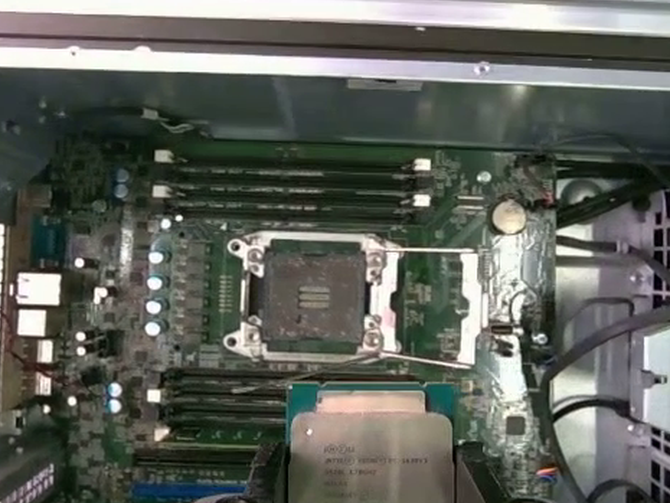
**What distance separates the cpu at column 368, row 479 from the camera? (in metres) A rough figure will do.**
~0.15 metres

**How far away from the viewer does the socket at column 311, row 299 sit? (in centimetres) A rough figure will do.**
~34 centimetres

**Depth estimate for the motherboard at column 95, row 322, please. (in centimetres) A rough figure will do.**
~34 centimetres

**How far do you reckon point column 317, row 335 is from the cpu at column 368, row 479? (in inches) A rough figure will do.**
~7 inches

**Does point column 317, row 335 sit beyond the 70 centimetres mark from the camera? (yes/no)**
No

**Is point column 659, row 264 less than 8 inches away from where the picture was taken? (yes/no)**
No

